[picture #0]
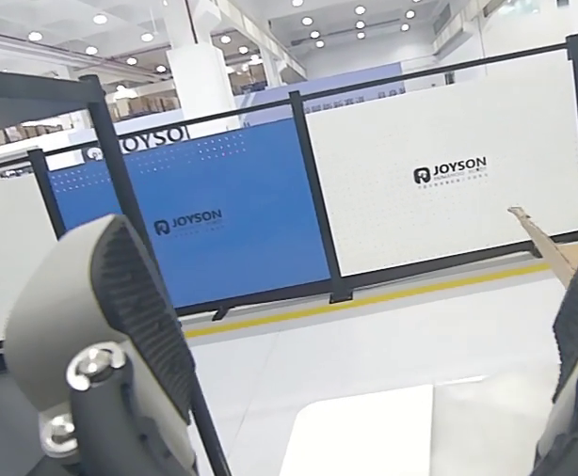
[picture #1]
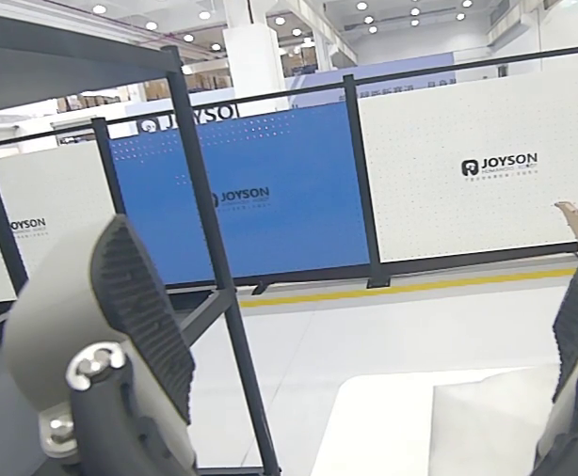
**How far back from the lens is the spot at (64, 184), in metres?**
It's 2.77 m away.

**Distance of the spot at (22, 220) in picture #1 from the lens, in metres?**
Looks like 2.87 m.

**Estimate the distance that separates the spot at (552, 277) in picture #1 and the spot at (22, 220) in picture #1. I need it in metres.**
Just about 3.05 m.

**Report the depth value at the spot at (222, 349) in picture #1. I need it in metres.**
About 2.15 m.

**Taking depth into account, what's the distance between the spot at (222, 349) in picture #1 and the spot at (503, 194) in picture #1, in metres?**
Close to 1.63 m.

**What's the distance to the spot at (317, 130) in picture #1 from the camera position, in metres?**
I'd say 2.41 m.

